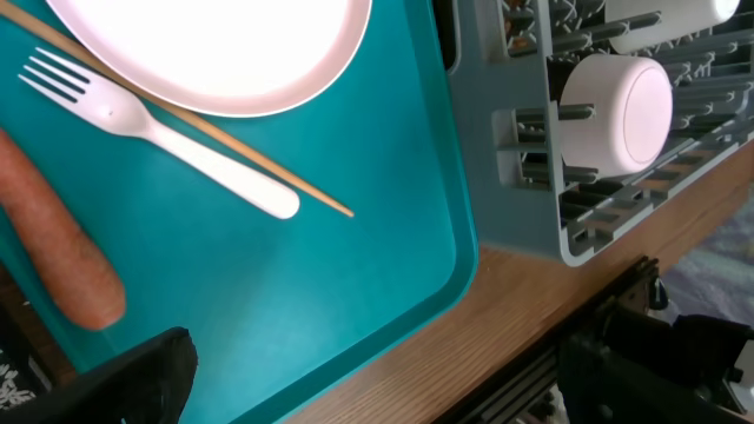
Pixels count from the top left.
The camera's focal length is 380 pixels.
Would taping a card over the right half of the image leave the carrot mostly uncovered?
1) no
2) yes
=> 2) yes
Measuring x from the photo's centre, increasing to the right, is the carrot's horizontal error positive or negative?
1) negative
2) positive
=> 1) negative
